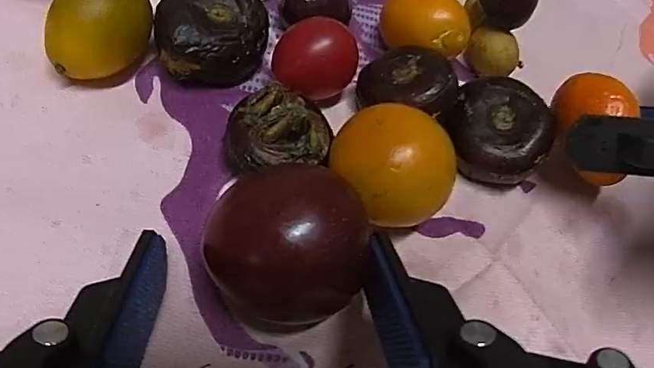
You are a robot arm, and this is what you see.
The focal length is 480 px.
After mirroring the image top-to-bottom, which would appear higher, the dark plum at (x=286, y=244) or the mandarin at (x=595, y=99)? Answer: The dark plum.
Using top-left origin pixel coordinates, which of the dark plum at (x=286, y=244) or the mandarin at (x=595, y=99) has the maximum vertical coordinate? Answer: The dark plum.
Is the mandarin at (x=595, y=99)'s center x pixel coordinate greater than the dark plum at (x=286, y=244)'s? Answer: Yes.
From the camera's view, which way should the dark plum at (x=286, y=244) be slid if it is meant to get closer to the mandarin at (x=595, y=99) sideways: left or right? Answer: Right.
